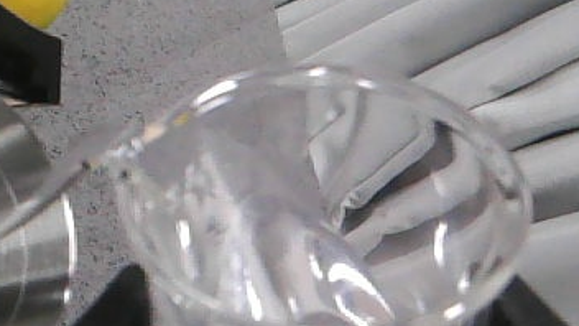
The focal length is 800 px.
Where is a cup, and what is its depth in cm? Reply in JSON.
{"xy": [328, 218], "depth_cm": 12.3}
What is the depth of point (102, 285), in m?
0.383
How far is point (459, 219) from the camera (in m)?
0.118
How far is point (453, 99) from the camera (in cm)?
58.9
